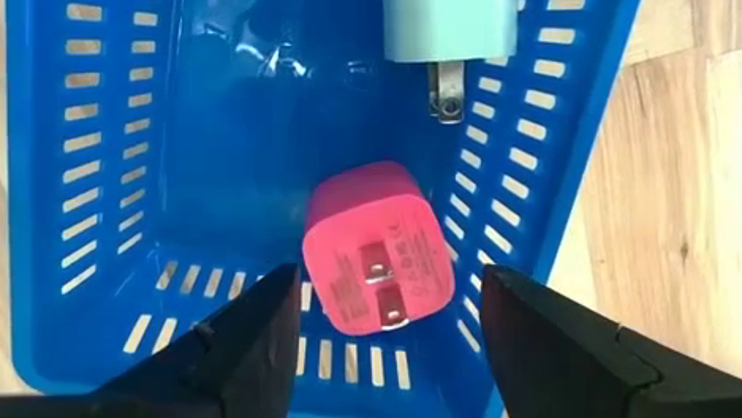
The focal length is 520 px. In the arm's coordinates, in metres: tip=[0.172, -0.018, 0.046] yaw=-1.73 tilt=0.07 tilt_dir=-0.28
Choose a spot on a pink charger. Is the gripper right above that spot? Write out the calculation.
Pink charger: at (378, 269)
Going straight down, the gripper lands at: (392, 257)
Offset right in the picture ≈ -0.004 m
Offset up in the picture ≈ -0.003 m
Picture right, in the arm's axes = (cos(yaw), sin(yaw)) = (cos(-1.73), sin(-1.73)) = (-0.159, -0.987)
Picture up, in the arm's axes = (-sin(yaw), cos(yaw)) = (0.987, -0.159)
Move = offset right × picture right + offset up × picture up = -0.004 × (-0.159, -0.987) + (-0.003) × (0.987, -0.159) = (-0.002, 0.004) m
New position = tip + move = (0.172, -0.018) + (-0.002, 0.004) = (0.170, -0.014) m
Length of the move = √((-0.002)² + 0.004²) = 0.004 m
Lined up (within 0.02 m)? 0.004 < 0.02, so yes
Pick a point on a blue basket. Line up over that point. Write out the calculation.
Blue basket: at (135, 159)
Going straight down, the gripper lands at: (392, 257)
Offset right in the picture ≈ -0.069 m
Offset up in the picture ≈ 0.020 m
Picture right, in the arm's axes = (cos(yaw), sin(yaw)) = (cos(-1.73), sin(-1.73)) = (-0.159, -0.987)
Picture up, in the arm's axes = (-sin(yaw), cos(yaw)) = (0.987, -0.159)
Move = offset right × picture right + offset up × picture up = -0.069 × (-0.159, -0.987) + 0.020 × (0.987, -0.159) = (0.031, 0.065) m
New position = tip + move = (0.172, -0.018) + (0.031, 0.065) = (0.203, 0.047) m
Length of the move = √(0.031² + 0.065²) = 0.072 m
Lined up before the move (within 0.02 m)? 0.072 ≥ 0.02, so no
